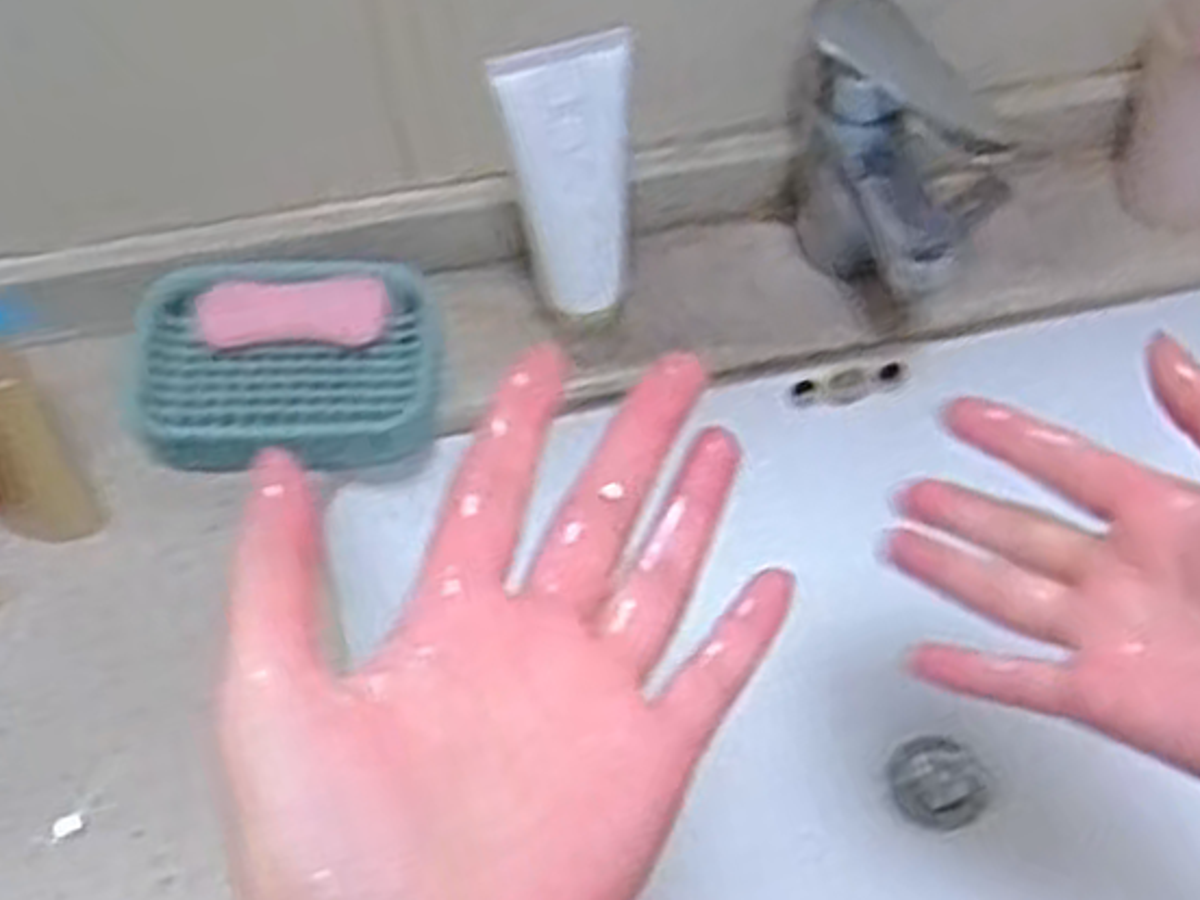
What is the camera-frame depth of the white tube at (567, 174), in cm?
69.5
